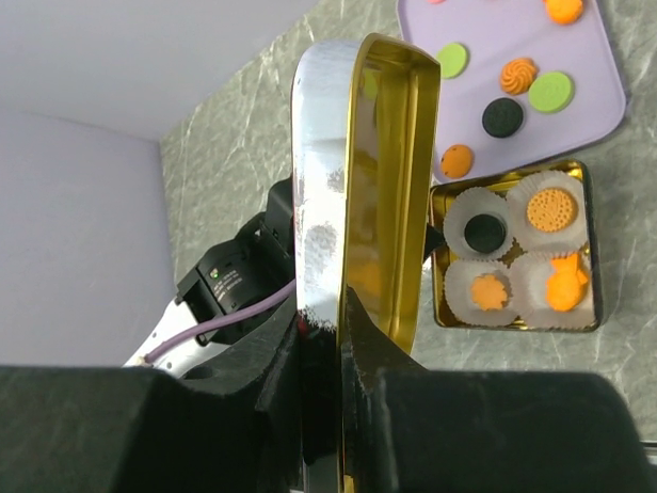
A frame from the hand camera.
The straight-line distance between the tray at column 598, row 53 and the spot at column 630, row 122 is 3.2 in.
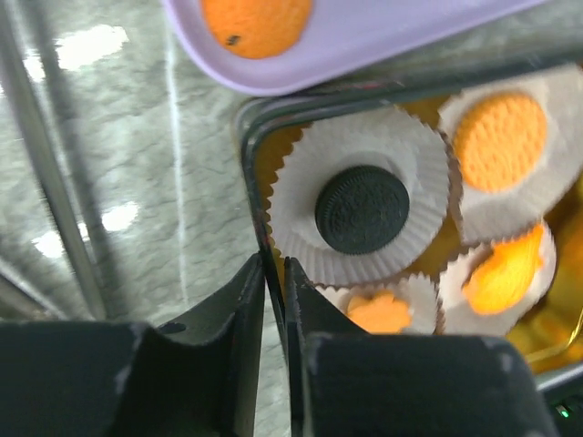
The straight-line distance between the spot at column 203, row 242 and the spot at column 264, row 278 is 1.8 in.
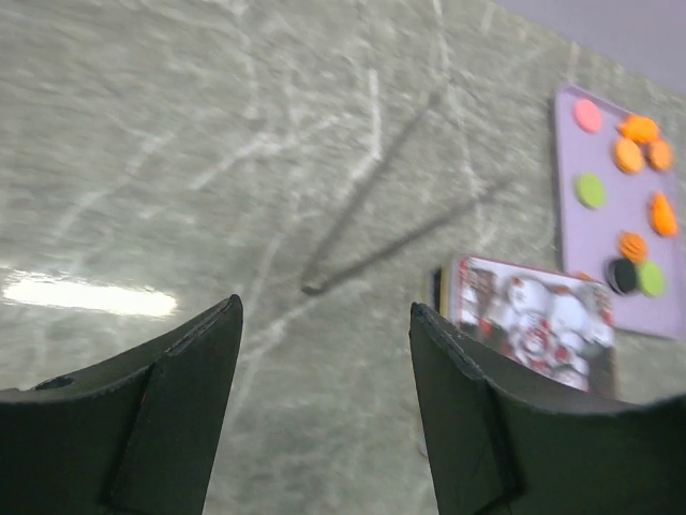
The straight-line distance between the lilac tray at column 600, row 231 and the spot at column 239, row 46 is 18.1 in.
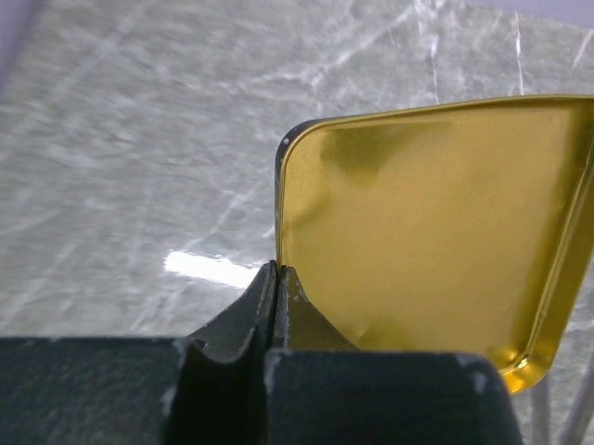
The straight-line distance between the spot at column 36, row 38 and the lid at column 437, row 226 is 18.9 in.
